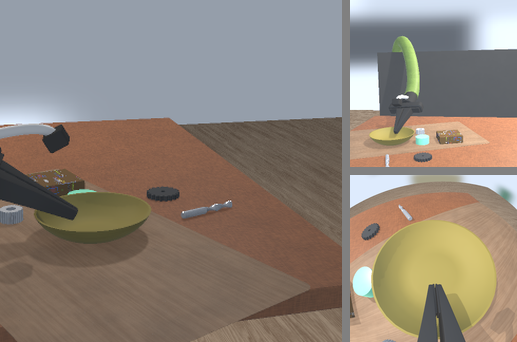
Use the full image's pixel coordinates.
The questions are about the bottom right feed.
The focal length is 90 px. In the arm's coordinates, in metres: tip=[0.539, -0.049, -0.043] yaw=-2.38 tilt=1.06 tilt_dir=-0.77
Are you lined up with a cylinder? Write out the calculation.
Cylinder: at (363, 282)
Going straight down, the gripper lands at: (434, 290)
Offset right in the picture ≈ -0.103 m
Offset up in the picture ≈ 0.006 m
Picture right, in the arm's axes = (cos(yaw), sin(yaw)) = (cos(-2.38), sin(-2.38)) = (-0.724, -0.690)
Picture up, in the arm's axes = (-sin(yaw), cos(yaw)) = (0.690, -0.724)
Move = offset right × picture right + offset up × picture up = -0.103 × (-0.724, -0.690) + 0.006 × (0.690, -0.724) = (0.079, 0.067) m
New position = tip + move = (0.539, -0.049) + (0.079, 0.067) = (0.618, 0.018) m
Length of the move = √(0.079² + 0.067²) = 0.104 m
Lined up (within 0.02 m)? 0.104 ≥ 0.02, so no
